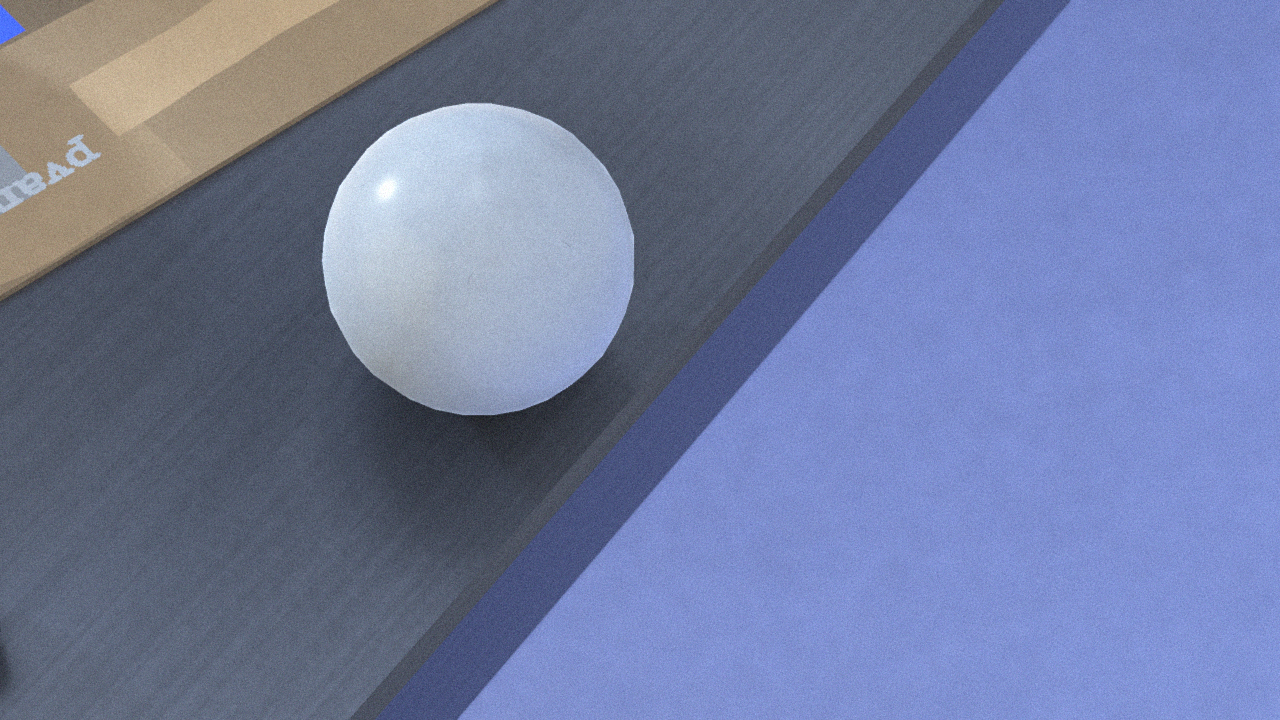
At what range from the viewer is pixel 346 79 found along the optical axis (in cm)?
39.3

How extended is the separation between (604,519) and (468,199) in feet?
0.211

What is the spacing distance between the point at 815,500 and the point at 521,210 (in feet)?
3.026

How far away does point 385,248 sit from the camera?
1.077 ft

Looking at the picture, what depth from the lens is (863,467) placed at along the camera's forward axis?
1252 millimetres

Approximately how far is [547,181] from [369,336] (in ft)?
0.103

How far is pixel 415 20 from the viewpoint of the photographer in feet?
1.314

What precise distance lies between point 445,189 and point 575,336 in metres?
0.026

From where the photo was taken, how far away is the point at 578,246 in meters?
0.331

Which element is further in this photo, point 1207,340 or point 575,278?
point 1207,340

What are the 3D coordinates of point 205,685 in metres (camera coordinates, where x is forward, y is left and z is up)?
(0.331, 0.057, -0.043)

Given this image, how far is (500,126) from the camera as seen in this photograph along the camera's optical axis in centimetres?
33.4

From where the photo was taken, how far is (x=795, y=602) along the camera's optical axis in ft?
3.954

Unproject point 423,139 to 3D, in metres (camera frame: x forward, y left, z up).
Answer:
(0.333, 0.029, 0.029)

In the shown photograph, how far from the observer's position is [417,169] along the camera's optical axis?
1.082ft

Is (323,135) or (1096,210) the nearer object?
(323,135)

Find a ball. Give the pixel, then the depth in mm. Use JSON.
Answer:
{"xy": [478, 259], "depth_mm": 325}

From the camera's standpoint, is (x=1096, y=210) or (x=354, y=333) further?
(x=1096, y=210)
